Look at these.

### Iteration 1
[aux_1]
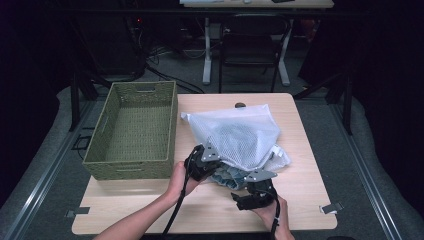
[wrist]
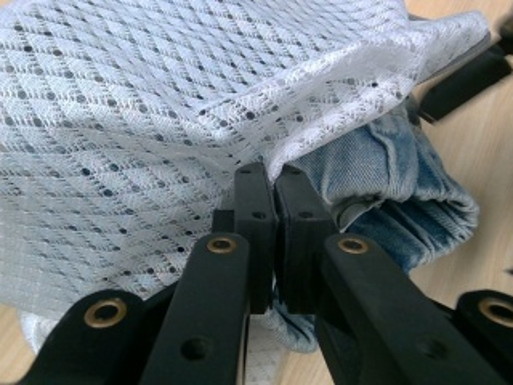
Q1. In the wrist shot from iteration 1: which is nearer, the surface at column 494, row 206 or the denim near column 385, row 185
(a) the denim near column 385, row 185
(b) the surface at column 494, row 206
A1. a


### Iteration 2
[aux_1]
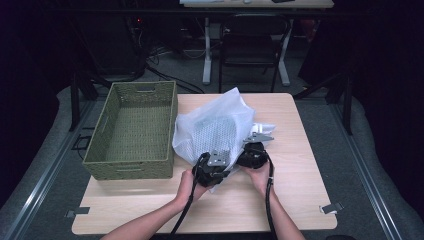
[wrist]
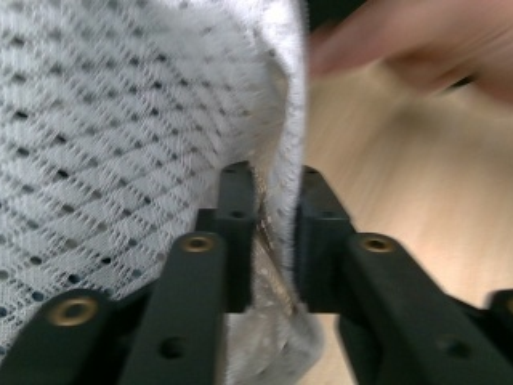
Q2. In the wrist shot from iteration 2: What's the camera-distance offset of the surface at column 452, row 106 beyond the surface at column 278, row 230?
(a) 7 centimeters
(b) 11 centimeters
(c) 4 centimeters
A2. b

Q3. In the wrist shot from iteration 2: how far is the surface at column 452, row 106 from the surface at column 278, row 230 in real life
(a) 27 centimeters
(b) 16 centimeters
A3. b

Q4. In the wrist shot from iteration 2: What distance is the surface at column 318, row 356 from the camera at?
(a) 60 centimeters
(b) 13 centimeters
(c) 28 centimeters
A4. b

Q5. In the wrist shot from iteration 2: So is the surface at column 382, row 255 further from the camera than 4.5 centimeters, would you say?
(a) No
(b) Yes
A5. b

